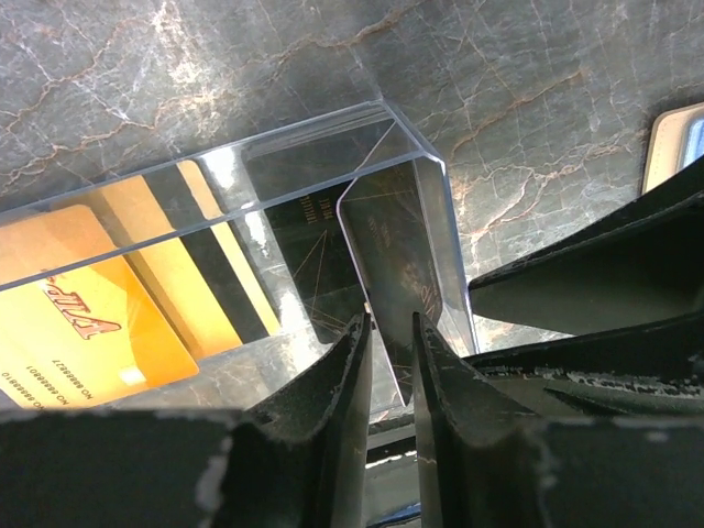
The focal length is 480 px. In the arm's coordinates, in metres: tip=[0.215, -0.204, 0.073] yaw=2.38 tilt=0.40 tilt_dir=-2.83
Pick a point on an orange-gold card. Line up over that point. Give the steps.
Orange-gold card: at (68, 338)
Spot straight below the gripper: (362, 231)
Offset right in the image ~ -0.120 m
Offset up in the image ~ -0.028 m
Image right, in the arm's axes = (cos(yaw), sin(yaw)) = (cos(2.38), sin(2.38)) = (-0.724, 0.690)
Image up, in the arm's axes = (-sin(yaw), cos(yaw)) = (-0.690, -0.724)
Move = offset right * image right + offset up * image up = -0.120 * (-0.724, 0.690) + (-0.028) * (-0.690, -0.724) = (0.106, -0.063) m
Goal = tip + move = (0.215, -0.204) + (0.106, -0.063) = (0.321, -0.267) m
Distance to move = sqrt(0.106**2 + (-0.063)**2) = 0.123 m
Lined up already (within 0.02 m)? 0.123 >= 0.02, so no
